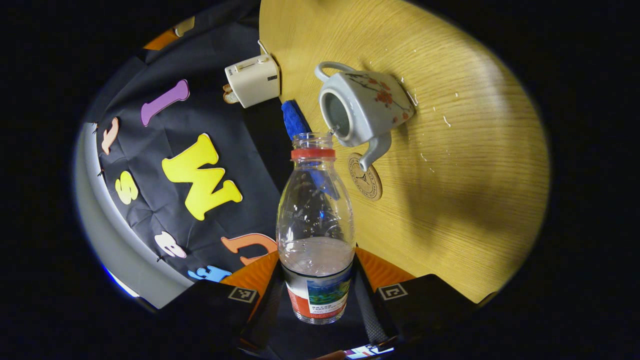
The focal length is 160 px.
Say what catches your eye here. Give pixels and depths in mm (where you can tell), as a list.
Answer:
- wood-grain table (450,165): 117 mm
- ribbed clear bottle (315,230)
- glazed teapot (363,107): 98 mm

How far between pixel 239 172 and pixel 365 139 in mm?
571

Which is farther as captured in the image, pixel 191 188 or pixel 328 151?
pixel 191 188

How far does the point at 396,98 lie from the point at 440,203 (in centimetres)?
14.3

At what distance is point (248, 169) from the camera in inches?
22.54

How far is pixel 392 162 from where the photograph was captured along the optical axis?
8.17 inches

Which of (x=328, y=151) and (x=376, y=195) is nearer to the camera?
(x=328, y=151)

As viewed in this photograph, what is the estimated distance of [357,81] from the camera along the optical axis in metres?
0.10

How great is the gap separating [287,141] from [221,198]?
38.2 centimetres

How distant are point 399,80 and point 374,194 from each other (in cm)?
23.4

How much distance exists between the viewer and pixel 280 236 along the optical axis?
0.325 feet

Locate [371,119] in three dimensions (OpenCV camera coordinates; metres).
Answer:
(0.038, -0.051, 0.102)

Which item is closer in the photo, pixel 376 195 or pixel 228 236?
pixel 376 195

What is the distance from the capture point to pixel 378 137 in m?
0.13

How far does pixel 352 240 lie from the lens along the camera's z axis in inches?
4.10

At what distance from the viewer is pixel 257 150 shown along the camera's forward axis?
56.7cm

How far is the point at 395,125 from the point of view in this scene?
0.373 feet

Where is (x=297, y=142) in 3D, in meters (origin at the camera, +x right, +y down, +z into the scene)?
(-0.014, -0.030, 0.102)
